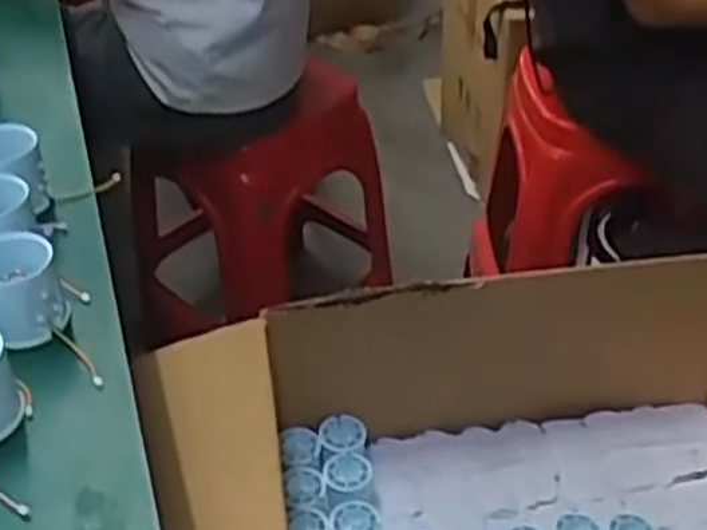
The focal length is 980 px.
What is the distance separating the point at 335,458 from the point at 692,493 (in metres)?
0.427

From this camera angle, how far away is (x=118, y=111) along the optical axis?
1.442 m

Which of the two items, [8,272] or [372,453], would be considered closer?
[8,272]

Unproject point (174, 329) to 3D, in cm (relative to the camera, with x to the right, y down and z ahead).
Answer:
(-32.0, 11.6, 175.5)

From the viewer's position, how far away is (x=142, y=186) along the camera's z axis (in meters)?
1.711

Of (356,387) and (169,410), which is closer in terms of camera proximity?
(169,410)

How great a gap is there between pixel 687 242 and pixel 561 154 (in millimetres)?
314

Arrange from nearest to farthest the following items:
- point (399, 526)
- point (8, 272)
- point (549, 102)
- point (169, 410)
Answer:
1. point (8, 272)
2. point (169, 410)
3. point (399, 526)
4. point (549, 102)

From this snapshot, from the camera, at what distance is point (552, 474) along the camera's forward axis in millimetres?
1217

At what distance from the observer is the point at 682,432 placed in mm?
1264

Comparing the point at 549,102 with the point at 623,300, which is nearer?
the point at 623,300

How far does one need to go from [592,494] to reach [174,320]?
83.8 cm

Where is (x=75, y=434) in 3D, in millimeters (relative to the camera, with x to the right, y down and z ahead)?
(-160, 98, 565)

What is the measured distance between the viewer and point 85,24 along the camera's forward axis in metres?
1.330

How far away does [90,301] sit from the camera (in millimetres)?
654

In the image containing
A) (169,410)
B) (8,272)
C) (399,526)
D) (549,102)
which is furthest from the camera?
(549,102)

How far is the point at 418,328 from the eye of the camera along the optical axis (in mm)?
1154

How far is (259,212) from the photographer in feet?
4.690

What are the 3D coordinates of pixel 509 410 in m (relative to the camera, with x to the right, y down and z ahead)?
(0.202, 0.189, 1.284)

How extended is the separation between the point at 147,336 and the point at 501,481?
0.810 metres

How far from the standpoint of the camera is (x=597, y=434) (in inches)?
49.78

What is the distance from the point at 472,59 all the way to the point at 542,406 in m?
1.000

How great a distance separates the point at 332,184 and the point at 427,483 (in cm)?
77.9
